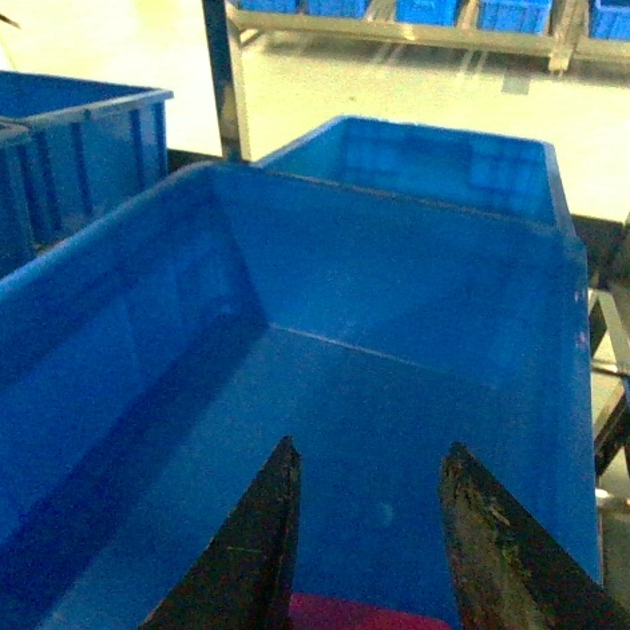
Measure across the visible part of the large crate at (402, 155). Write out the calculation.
Actual span: about 33.6 cm
Edge pixels: (305, 135), (562, 189)
Span in pixels = sqrt((562 - 305)^2 + (189 - 135)^2) = 263 px
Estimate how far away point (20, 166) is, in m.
0.661
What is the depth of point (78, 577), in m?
0.338
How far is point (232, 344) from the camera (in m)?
0.527
